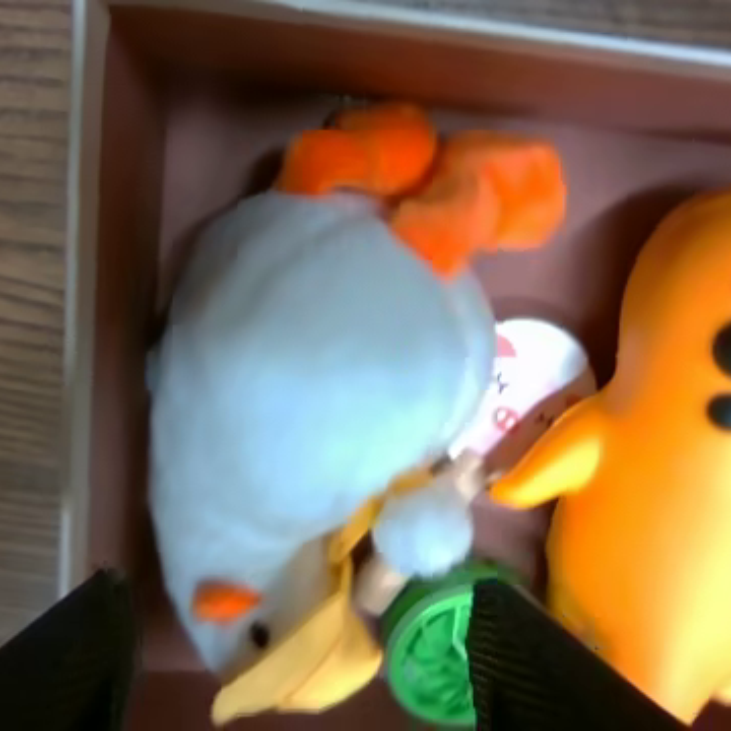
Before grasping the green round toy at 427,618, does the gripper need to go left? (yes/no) no
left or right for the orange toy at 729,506 Right, I think.
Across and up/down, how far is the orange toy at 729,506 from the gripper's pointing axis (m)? Move the gripper 0.099 m right and 0.024 m down.
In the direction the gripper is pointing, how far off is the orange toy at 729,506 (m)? 0.052 m ahead.
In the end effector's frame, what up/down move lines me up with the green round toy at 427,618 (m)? It's 0.082 m down in the gripper's frame.
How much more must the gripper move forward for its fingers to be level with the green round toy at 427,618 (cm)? That'd be 7.3 cm.
